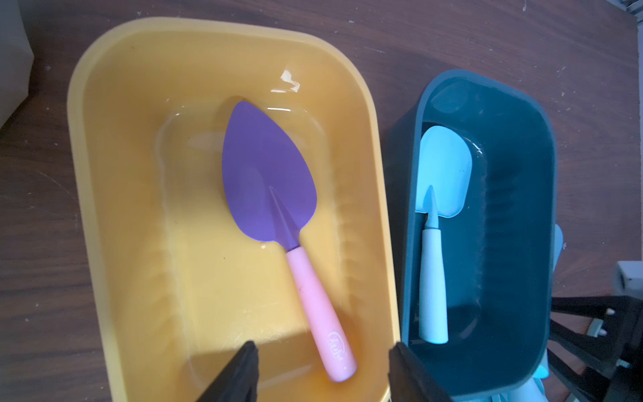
With a left-right mirroring error, which side of the gripper would the purple blade show up on in the camera image, right or left?
Answer: right
Is there more horizontal room between the yellow storage box at pixel (79, 139) and the right edge of the photo than between it and the left edge?
Answer: yes
